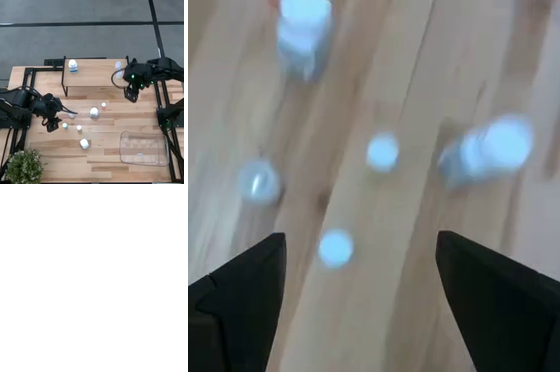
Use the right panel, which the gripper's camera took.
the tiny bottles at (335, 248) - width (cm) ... 2.8
